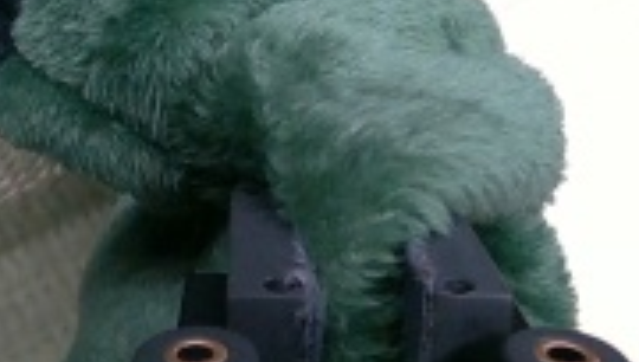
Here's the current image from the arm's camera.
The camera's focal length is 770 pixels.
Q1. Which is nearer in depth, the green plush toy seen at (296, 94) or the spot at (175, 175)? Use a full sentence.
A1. Out of the green plush toy seen at (296, 94) and the spot at (175, 175), closest to the camera is the green plush toy seen at (296, 94).

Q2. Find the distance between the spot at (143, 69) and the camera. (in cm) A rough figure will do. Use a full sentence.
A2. The estimated depth of the spot at (143, 69) from the camera is 11 cm.

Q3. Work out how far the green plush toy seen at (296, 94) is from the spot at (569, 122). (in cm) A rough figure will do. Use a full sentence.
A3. The direct distance between the green plush toy seen at (296, 94) and the spot at (569, 122) works out to 49 cm.

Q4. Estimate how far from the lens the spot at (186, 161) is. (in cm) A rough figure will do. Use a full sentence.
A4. From where the picture was taken, the spot at (186, 161) is about 12 cm away.

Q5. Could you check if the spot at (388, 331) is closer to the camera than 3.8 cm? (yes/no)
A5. no

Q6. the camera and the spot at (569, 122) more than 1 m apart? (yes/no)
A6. no

